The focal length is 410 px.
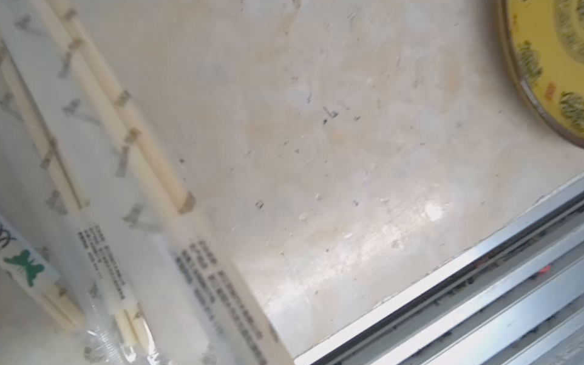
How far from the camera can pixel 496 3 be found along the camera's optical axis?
0.213 metres

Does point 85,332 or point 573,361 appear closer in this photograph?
point 85,332

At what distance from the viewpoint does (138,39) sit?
0.173 meters

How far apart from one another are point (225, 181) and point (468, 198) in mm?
130

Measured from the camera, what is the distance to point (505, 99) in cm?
21.7

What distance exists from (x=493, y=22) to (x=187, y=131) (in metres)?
0.164

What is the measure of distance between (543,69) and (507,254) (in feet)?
0.315

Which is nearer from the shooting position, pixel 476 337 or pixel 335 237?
pixel 335 237

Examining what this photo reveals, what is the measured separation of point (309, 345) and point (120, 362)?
87 millimetres

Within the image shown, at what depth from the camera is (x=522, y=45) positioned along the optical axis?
0.689ft

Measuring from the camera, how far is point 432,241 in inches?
8.36

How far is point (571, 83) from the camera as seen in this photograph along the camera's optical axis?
0.730 ft

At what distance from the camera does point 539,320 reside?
0.232 m

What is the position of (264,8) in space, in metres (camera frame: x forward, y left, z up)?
(0.185, 0.011, 0.070)

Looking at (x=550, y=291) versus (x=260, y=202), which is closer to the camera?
(x=260, y=202)

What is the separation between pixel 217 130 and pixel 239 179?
22 millimetres

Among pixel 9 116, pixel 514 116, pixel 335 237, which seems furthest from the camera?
pixel 514 116

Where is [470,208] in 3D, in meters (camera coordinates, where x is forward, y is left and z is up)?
(0.217, -0.097, -0.014)

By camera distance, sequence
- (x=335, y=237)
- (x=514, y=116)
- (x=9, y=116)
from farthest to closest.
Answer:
(x=514, y=116), (x=335, y=237), (x=9, y=116)

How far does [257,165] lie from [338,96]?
50 mm

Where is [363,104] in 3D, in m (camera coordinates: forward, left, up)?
(0.198, -0.036, 0.034)

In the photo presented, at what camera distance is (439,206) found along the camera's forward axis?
21.2 cm

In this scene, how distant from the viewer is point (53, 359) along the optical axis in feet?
0.557
